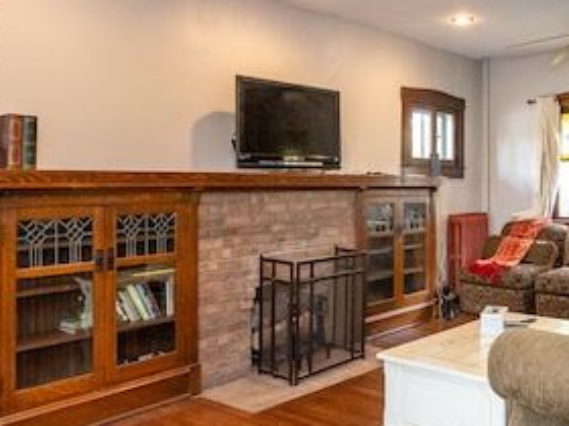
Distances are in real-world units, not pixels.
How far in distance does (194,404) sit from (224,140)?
1665 millimetres

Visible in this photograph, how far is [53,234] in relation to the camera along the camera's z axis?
3.25 meters

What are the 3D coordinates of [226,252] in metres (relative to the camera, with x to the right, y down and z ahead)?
(-0.33, 0.24, 3.97)

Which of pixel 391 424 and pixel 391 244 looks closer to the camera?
pixel 391 424

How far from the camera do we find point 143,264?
355 centimetres

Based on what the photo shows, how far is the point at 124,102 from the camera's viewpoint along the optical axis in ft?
12.3

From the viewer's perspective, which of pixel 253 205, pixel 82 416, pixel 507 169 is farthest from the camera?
pixel 507 169

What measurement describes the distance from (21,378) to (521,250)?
4162mm

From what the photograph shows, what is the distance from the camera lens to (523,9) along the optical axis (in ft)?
14.4

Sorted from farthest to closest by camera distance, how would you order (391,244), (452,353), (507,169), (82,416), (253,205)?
(507,169) > (391,244) > (253,205) > (82,416) > (452,353)

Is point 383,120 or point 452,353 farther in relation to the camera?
point 383,120

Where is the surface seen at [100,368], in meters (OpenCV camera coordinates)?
(-0.91, 0.78, 3.41)

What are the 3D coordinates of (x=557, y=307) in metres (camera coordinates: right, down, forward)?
(2.27, 0.79, 4.86)

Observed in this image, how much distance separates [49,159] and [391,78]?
9.94 feet

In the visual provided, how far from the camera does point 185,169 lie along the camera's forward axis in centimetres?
405

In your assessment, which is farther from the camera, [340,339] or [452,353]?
[340,339]

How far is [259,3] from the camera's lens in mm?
4391

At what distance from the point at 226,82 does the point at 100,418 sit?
7.07ft

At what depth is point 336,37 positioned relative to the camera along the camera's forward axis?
4.93m

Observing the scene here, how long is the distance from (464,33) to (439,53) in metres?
0.70

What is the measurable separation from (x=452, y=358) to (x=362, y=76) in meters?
3.02

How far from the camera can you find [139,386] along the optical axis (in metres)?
3.53

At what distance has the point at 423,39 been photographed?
5547 mm
